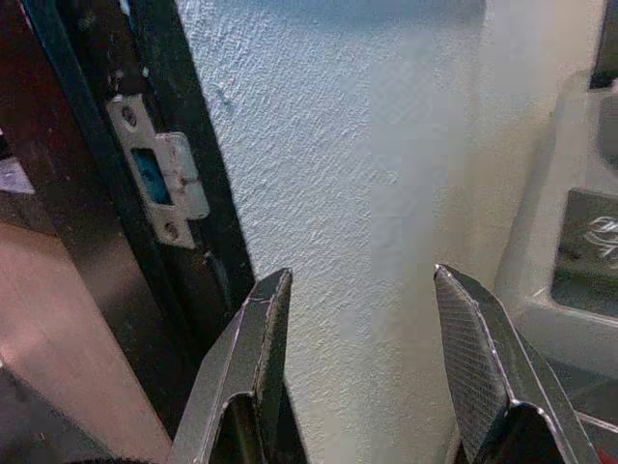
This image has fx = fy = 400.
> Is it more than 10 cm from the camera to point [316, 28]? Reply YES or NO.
YES.
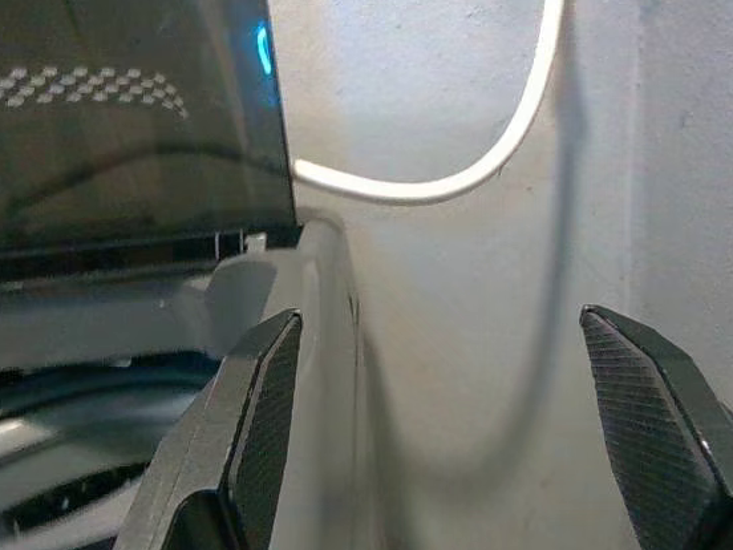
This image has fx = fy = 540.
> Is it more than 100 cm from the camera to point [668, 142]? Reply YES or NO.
NO.
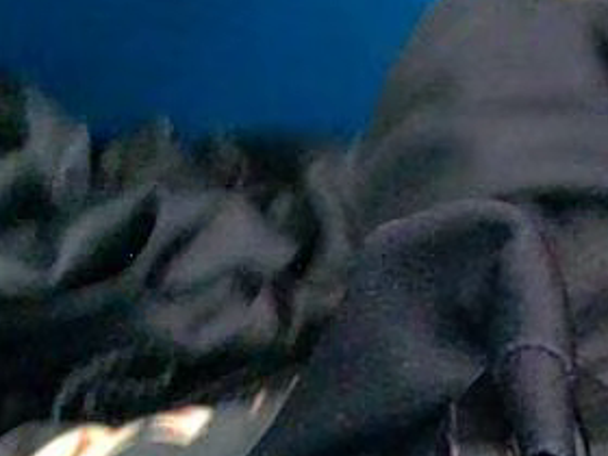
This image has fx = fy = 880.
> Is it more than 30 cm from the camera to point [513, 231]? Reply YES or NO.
NO.
